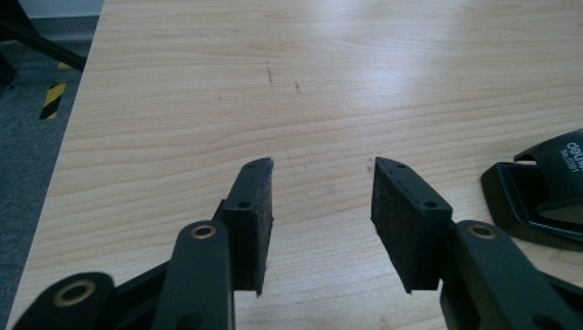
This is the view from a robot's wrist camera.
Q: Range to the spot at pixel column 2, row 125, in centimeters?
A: 96.1 cm
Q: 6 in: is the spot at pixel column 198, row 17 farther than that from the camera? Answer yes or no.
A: Yes
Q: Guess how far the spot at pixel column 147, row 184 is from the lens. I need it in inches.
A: 7.1 in
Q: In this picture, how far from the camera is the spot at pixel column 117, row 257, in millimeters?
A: 154 mm
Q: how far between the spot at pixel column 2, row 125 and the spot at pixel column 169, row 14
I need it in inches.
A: 41.3 in
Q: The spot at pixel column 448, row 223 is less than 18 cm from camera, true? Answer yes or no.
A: Yes
